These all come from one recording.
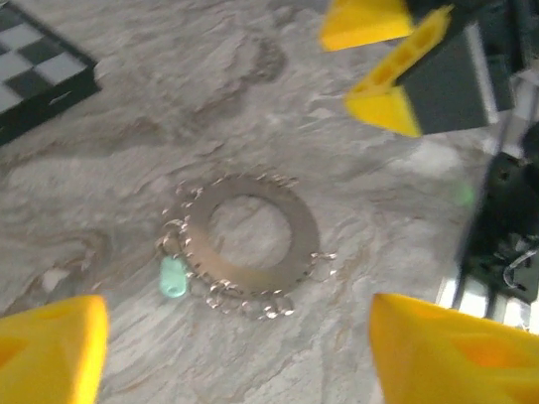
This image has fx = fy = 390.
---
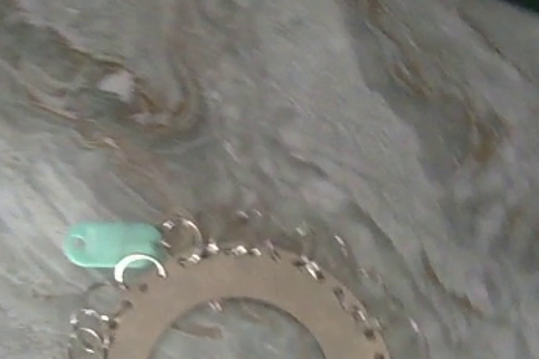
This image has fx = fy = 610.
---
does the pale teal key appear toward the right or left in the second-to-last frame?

left

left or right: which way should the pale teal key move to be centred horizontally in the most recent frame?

right

